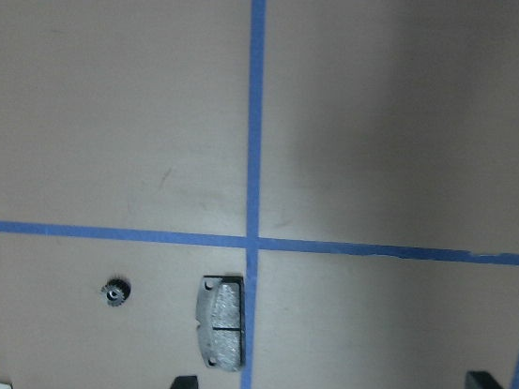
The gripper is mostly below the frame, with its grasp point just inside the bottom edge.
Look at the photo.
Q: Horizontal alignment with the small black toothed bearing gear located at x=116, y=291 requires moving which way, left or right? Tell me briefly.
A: Looks like left.
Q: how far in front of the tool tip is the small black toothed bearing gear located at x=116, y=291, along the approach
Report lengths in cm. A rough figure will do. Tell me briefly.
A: 20cm more.
